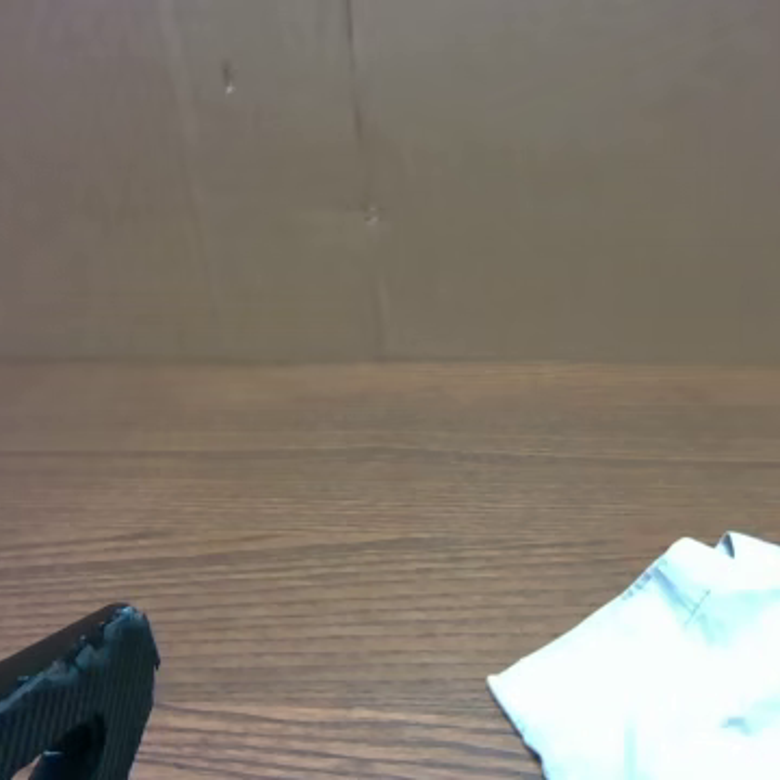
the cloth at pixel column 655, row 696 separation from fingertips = 24.2 centimetres
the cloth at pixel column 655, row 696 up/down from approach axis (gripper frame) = down 17.6 centimetres
